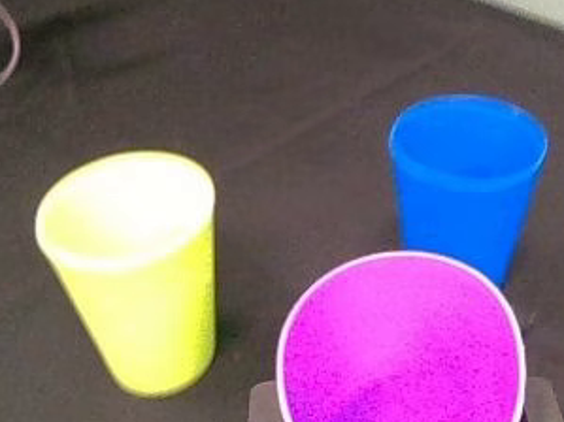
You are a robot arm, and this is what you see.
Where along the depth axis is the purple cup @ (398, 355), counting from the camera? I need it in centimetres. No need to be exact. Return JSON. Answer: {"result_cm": 19}
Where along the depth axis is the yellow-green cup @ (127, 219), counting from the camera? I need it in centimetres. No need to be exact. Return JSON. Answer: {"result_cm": 30}
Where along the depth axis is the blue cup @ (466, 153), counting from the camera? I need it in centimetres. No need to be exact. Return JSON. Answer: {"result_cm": 34}
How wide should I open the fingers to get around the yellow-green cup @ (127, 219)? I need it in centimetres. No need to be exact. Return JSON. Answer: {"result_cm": 5}
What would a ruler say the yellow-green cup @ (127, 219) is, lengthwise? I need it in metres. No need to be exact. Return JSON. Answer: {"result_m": 0.10}
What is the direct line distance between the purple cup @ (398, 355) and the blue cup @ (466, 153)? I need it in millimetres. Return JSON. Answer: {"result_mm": 167}
